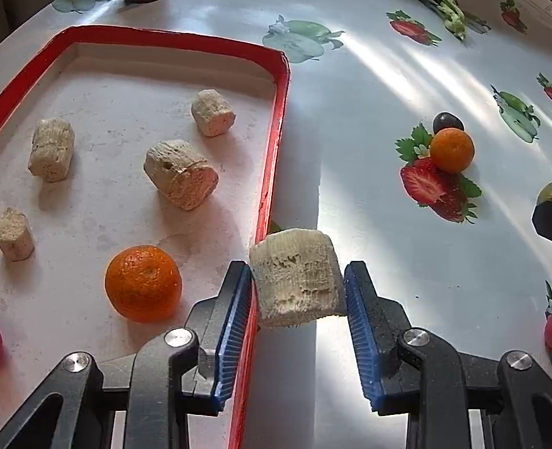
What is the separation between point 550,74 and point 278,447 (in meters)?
0.655

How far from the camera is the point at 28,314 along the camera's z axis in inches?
5.84

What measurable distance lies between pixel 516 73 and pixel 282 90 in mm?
396

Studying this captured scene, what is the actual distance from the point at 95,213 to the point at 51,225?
3.0 cm

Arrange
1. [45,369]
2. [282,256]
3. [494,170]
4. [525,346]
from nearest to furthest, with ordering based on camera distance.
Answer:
[282,256] < [45,369] < [525,346] < [494,170]

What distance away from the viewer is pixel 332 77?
292 millimetres

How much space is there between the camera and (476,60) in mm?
372

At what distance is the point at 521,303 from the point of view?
20.3 cm

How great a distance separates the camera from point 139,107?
235mm

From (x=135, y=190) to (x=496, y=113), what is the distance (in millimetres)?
361

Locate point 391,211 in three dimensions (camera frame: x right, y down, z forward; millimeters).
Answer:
(77, -8, 227)

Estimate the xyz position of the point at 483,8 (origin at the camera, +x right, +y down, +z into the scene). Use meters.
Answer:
(0.403, -0.409, 0.494)

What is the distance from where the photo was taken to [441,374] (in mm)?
64

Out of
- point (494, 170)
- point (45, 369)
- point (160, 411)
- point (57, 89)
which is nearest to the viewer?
point (160, 411)

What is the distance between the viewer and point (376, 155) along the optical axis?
0.251 meters

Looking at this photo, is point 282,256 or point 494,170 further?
point 494,170

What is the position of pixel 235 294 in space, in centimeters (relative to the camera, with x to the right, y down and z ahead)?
(-1.2, 2.1, 10.0)

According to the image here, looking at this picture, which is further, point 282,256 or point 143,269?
point 143,269

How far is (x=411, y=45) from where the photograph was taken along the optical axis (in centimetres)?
35.2

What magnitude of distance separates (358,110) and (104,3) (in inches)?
12.55

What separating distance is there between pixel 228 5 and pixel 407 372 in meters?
0.395

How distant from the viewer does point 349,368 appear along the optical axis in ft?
0.566

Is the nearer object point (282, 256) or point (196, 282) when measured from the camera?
point (282, 256)
